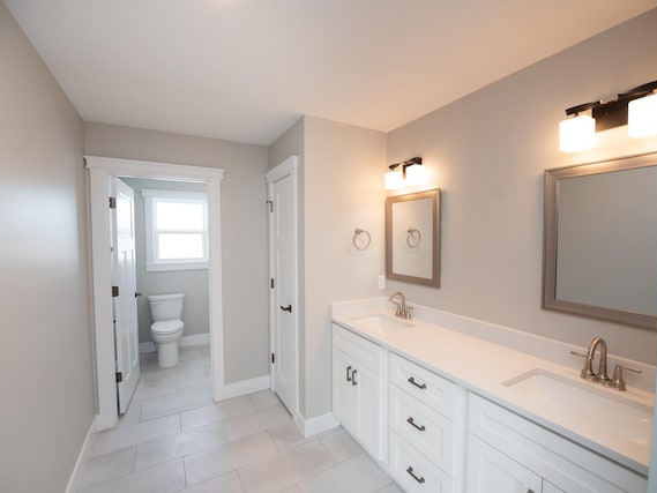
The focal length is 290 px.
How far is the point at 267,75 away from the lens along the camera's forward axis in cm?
169

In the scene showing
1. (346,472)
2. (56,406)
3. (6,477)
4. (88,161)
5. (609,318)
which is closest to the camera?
(6,477)

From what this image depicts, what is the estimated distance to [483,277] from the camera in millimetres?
1841

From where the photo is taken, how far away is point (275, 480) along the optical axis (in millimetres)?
1846

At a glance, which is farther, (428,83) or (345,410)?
(345,410)

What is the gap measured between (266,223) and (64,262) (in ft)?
5.21

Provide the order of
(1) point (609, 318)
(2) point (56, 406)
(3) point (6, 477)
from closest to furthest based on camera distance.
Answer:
1. (3) point (6, 477)
2. (1) point (609, 318)
3. (2) point (56, 406)

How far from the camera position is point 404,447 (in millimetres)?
1671

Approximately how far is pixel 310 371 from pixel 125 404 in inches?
69.2

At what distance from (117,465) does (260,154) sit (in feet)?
8.98

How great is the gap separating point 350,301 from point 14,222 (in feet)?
6.60

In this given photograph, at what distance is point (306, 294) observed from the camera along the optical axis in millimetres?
2259

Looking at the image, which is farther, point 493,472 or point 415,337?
point 415,337

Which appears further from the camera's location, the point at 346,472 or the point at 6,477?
the point at 346,472

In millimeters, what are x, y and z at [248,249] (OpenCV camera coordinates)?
(-807, 34, 2937)

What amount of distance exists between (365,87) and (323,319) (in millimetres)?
1699

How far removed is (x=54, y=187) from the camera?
170cm

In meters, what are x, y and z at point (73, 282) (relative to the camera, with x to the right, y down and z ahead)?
(-1.72, 0.24, 1.97)

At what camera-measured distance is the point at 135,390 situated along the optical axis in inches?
117

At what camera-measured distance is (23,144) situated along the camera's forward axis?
1340 millimetres

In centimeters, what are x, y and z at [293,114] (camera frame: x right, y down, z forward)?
(-26, -101, 221)

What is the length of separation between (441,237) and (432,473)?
1.43m

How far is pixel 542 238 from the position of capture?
155 cm
